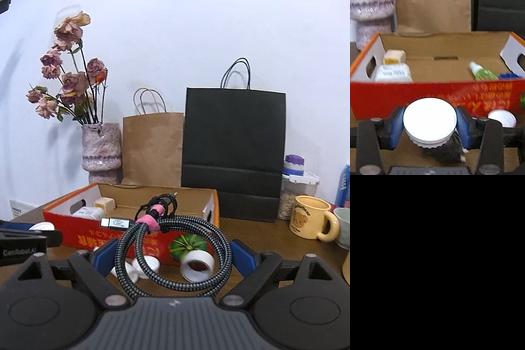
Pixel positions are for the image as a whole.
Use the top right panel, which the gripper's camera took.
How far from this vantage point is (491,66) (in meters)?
0.466

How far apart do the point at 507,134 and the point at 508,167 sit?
157mm

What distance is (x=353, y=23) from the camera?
2.001 ft

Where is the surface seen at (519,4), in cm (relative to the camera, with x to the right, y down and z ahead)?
(20.2, -19.5, 44.2)

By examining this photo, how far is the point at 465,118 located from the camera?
12.0cm

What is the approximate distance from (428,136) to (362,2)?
437 millimetres

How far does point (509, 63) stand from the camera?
1.467 ft

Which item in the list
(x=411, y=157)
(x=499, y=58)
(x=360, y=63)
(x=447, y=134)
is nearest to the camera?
(x=447, y=134)

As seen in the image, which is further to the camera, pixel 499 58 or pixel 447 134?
pixel 499 58

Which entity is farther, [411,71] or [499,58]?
[499,58]

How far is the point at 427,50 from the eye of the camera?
1.594ft

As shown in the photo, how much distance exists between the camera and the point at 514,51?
435 millimetres

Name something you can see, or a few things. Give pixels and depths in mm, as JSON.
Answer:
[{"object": "red cardboard box", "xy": [413, 91], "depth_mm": 275}, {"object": "white ribbed cap", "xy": [430, 121], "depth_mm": 131}]

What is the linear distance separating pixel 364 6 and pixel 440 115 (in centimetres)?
42.6

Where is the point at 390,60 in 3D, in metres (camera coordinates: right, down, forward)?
(-0.101, -0.056, 0.427)

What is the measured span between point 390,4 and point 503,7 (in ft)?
0.956

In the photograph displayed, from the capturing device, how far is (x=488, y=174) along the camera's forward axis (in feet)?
0.205

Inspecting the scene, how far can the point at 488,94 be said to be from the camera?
0.285 m
